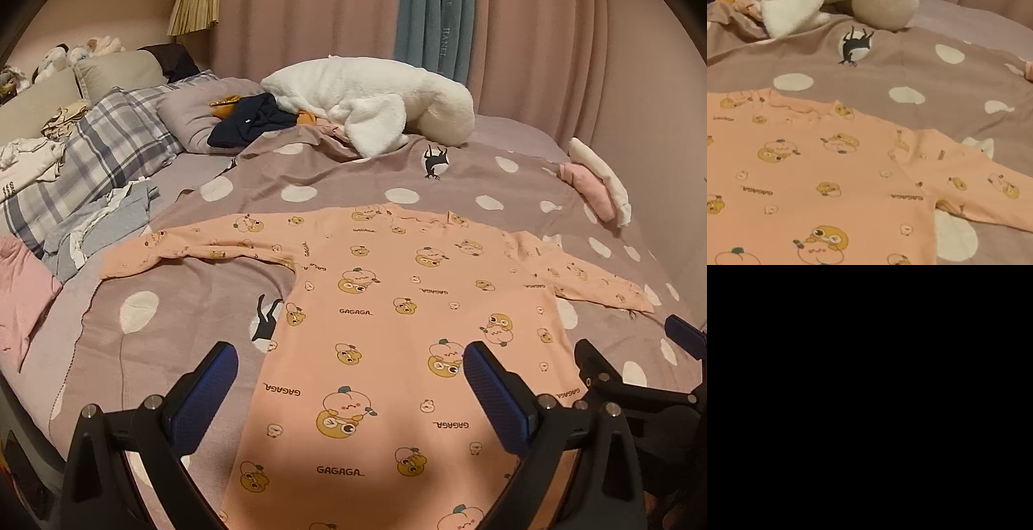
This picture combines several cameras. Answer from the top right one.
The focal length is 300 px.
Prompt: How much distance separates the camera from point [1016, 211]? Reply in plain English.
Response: It's roughly 320 mm from the lens.

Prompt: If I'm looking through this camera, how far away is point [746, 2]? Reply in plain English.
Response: Close to 550 mm.

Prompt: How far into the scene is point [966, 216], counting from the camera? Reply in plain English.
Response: The camera is 300 mm from point [966, 216].

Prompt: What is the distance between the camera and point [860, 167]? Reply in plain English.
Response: I'd estimate 325 mm.

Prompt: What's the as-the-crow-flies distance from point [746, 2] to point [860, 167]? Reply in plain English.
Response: Around 457 mm, point to point.

